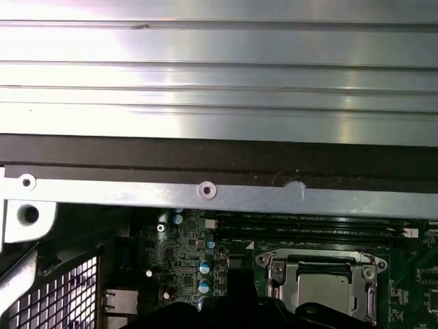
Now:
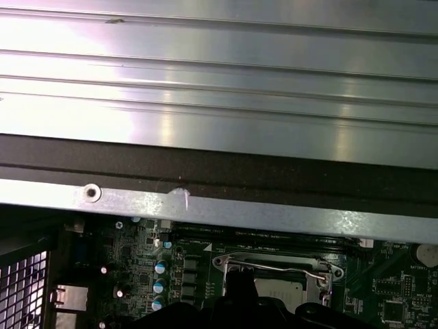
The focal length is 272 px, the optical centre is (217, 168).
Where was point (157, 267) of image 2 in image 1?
[201, 268]
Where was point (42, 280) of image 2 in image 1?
[94, 285]
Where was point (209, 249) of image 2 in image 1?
[251, 247]
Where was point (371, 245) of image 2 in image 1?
[415, 235]
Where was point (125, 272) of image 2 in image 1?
[169, 274]
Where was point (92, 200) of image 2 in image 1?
[208, 197]
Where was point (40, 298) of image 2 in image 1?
[93, 303]
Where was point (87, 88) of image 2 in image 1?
[117, 94]
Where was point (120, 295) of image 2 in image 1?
[167, 297]
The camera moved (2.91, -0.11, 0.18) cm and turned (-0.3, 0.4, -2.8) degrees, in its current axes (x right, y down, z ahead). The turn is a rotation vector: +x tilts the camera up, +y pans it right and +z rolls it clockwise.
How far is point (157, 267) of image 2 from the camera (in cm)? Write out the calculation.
Same point in image 1: (201, 268)
Lens distortion: small
Without the rotation = (201, 268) rotated by (0.3, -0.4, 2.8) degrees = (194, 265)
Disparity in x = 194 − 157 = 37 px
Pixels from centre = 194 − 217 = -23 px
Depth = (focal length × move right − pixels from centre × move ahead) / disparity = (272 × 2.91 − (-23) × 0.18) / 37 = (791.52 − (-4.14)) / 37 = 795.66 / 37 = 21.5 cm
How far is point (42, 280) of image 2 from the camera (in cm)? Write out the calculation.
Same point in image 1: (94, 285)
Lens distortion: small
Without the rotation = (94, 285) rotated by (0.3, -0.4, 2.8) degrees = (86, 278)
Disparity in x = 86 − 42 = 44 px
Pixels from centre = 86 − 217 = -131 px
Depth = (focal length × move right − pixels from centre × move ahead) / disparity = (272 × 2.91 − (-131) × 0.18) / 44 = (791.52 − (-23.58)) / 44 = 815.1 / 44 = 18.5 cm
